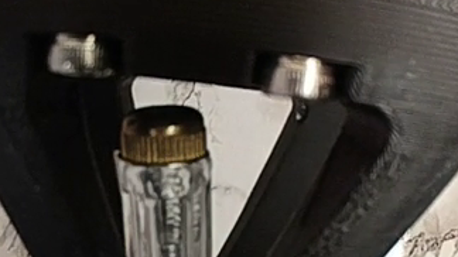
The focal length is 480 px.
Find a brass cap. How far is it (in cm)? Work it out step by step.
Position in the image: (159, 136)
Edge pixels: (122, 135), (205, 135)
Size in the image = 205 - 122 = 83 px
Actual size ≈ 1.3 cm
Distance from the camera = focal length × actual size / size in the image = 480 × 1.3 / 83 = 7.5 cm
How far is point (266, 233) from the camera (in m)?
0.084
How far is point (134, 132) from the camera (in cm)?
7.2
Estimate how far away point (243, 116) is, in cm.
27.9
